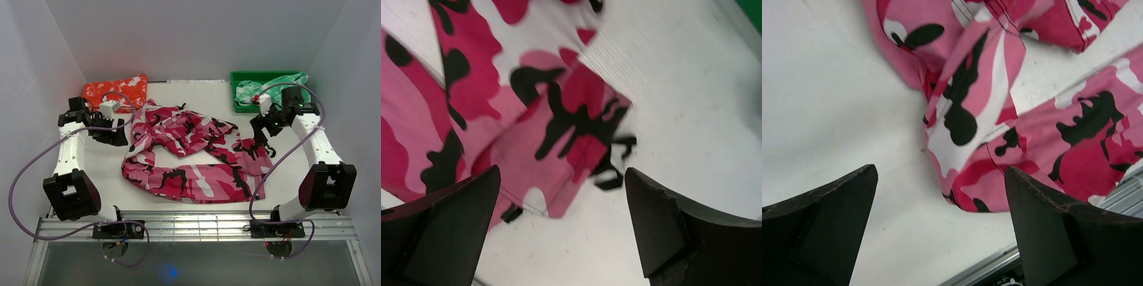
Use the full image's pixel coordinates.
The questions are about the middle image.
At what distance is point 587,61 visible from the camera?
0.867 feet

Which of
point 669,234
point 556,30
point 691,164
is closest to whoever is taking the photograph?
point 669,234

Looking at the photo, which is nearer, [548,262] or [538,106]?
[538,106]

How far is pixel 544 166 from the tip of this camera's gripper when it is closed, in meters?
0.154

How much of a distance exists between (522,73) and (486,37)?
0.054 meters

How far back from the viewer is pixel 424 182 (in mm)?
308

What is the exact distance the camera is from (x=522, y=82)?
27.0 centimetres

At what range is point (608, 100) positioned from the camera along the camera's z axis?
27.5 cm

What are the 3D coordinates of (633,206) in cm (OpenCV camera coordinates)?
(3.5, 3.4, 12.9)

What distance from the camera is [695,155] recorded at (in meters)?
0.294

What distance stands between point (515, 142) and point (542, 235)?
0.459 ft

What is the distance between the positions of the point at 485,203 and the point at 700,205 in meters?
0.103

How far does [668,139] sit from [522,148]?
182 mm

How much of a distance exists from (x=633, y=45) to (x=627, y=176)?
17.7 centimetres

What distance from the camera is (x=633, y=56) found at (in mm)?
262

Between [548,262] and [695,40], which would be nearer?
[695,40]

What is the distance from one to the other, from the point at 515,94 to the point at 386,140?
0.177 metres

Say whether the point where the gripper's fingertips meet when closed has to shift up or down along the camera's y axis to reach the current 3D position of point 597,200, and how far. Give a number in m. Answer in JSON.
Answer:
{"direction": "down", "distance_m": 0.056}

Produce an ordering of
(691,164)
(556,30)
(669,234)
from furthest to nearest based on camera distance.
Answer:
(691,164) → (556,30) → (669,234)

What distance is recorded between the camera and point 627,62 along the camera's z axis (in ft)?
0.866

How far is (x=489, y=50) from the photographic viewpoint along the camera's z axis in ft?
0.852

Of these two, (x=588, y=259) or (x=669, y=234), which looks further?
(x=588, y=259)

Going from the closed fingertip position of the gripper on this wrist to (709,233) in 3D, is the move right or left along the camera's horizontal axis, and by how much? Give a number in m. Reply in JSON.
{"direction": "right", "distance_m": 0.042}

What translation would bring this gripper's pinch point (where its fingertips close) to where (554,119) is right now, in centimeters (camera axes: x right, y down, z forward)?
(-1.4, -4.9, 13.3)

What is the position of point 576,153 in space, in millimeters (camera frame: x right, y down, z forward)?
(6, 8, 292)

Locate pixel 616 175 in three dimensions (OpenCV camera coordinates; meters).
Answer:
(0.057, 0.037, 0.303)

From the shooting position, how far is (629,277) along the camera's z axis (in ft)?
1.149
